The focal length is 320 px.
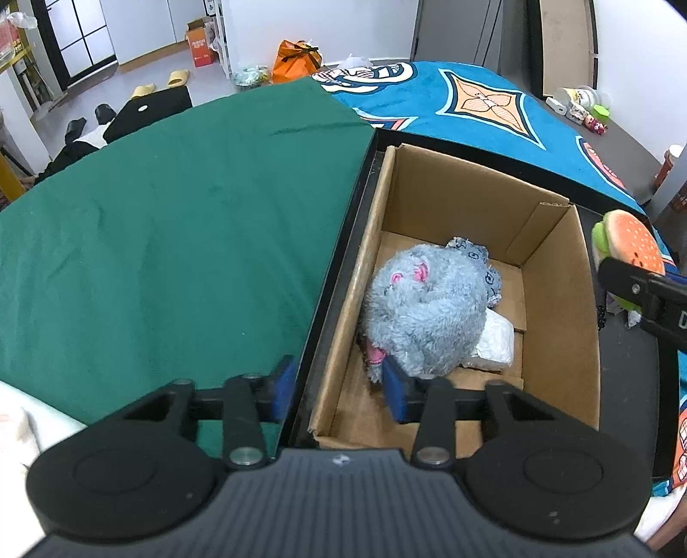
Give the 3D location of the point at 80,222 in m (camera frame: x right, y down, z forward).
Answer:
(-0.354, -0.087, 0.321)

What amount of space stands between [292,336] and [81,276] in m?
0.27

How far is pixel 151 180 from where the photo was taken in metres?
0.35

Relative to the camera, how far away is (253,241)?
0.992 ft

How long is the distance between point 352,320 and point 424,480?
11.5 cm

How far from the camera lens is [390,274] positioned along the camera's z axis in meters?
0.19

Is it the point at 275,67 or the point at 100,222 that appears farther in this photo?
the point at 275,67

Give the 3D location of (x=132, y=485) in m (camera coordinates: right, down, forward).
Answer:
(-0.040, 0.038, 0.043)

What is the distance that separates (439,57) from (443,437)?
1.71 m

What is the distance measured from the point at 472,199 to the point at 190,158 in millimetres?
349

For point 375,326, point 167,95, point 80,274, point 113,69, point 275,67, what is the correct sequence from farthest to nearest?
point 113,69, point 275,67, point 167,95, point 80,274, point 375,326

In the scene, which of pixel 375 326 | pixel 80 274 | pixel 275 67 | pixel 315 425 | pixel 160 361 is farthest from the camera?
pixel 275 67

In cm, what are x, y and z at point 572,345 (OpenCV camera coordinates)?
(15.3, 3.9, 16.7)

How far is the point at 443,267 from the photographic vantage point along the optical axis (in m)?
0.20

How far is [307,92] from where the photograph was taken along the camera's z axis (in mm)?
443

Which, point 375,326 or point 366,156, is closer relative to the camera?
point 375,326

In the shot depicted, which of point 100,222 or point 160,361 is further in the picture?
point 100,222

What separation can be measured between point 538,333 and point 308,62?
1.30 m

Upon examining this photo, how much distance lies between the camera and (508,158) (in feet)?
1.03

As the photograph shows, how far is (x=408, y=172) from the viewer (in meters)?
0.23

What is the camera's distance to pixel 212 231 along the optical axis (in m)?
0.31

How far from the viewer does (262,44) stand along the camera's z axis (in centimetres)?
111.9

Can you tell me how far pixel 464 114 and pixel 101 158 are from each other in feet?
1.94
